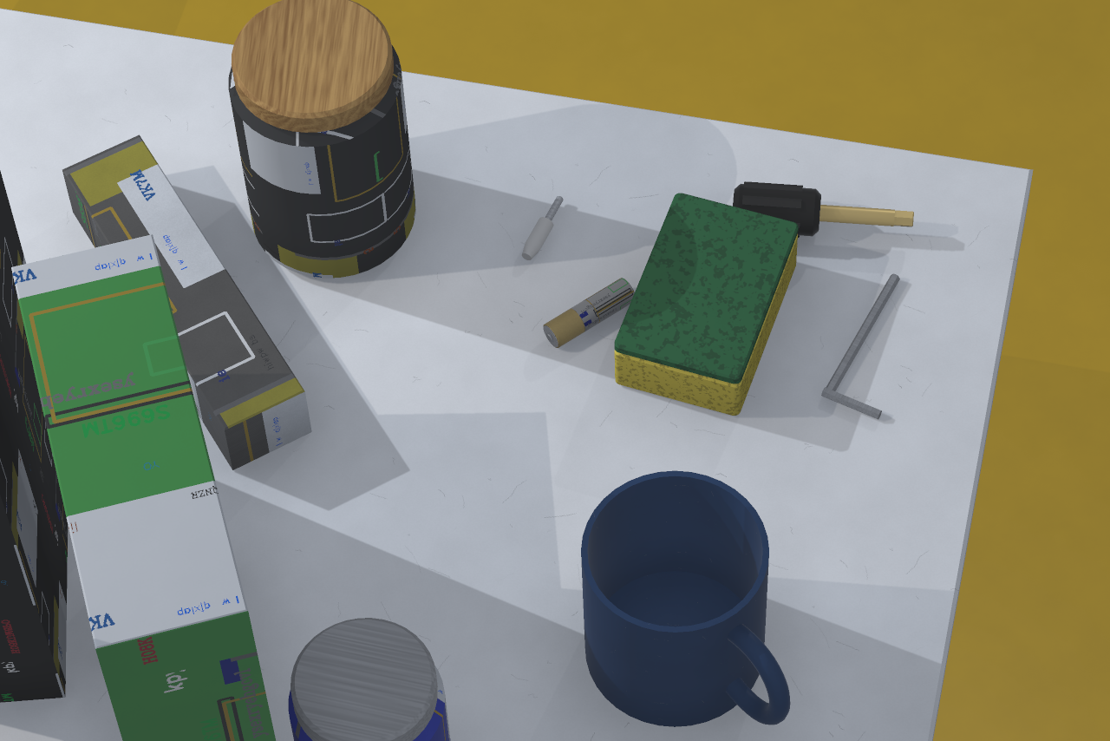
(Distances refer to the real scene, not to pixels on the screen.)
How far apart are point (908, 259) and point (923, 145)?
37.55 inches

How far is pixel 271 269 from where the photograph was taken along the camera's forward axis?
5.576 ft

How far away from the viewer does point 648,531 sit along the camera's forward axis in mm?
1549

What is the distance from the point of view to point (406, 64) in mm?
2694

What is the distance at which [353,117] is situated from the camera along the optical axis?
159.2 centimetres

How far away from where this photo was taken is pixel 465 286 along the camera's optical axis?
66.52 inches

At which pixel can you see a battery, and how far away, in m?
(589, 312), 1.662 m

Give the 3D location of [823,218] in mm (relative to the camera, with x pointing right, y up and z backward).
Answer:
(141, 80, -1690)

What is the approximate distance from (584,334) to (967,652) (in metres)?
0.783

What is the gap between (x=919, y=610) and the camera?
61.89 inches

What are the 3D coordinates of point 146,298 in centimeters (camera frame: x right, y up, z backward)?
(-17.3, 3.1, -135.8)

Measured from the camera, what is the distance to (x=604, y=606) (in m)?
1.475

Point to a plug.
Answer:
(540,232)

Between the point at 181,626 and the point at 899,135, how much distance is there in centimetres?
146.4

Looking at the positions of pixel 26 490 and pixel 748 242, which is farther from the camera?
pixel 748 242

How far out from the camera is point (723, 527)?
1535mm

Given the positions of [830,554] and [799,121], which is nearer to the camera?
[830,554]

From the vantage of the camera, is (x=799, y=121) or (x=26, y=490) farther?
(x=799, y=121)

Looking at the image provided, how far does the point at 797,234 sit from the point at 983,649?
773mm
